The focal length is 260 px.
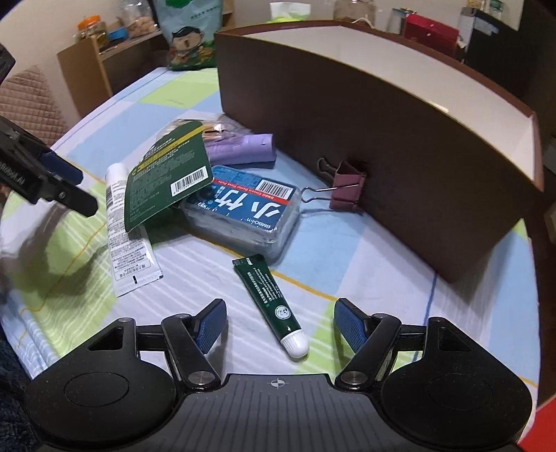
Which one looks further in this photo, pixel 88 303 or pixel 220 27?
pixel 220 27

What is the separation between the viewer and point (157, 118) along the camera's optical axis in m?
0.332

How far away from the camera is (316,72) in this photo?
0.170m

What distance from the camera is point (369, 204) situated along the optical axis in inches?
8.45

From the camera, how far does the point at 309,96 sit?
0.193 meters

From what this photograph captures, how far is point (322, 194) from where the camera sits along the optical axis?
0.772 feet

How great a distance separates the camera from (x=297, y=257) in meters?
0.199

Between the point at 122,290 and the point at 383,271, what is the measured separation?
210 millimetres

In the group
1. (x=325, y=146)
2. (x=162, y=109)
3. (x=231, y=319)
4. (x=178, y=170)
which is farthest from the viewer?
(x=162, y=109)

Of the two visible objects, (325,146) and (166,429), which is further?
(325,146)

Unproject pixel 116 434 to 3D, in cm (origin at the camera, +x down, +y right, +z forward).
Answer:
(3.8, -3.1, 3.2)

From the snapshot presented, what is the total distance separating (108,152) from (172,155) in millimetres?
171

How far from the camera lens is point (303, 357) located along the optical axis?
15.7cm

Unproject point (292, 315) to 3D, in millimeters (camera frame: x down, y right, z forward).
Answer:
(48, 9, 162)

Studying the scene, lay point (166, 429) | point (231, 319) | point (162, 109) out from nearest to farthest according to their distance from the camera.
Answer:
point (166, 429), point (231, 319), point (162, 109)

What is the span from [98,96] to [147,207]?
1.000 meters

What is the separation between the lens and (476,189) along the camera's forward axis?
0.124 meters

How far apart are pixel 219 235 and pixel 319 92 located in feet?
0.464

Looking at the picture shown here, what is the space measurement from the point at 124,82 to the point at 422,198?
1469 millimetres

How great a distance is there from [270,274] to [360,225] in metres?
0.091

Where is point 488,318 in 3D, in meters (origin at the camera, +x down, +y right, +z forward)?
(0.068, 0.183, 0.162)

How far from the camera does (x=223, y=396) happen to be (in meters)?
0.051

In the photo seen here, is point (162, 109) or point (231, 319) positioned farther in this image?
point (162, 109)
